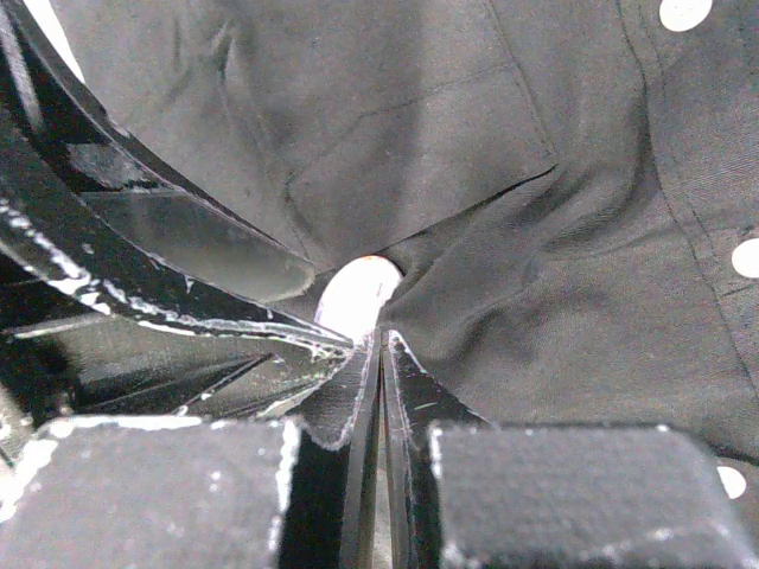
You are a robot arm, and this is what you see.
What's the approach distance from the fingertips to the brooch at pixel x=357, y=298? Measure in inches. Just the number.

0.2

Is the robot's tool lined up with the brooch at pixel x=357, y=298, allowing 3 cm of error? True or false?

true

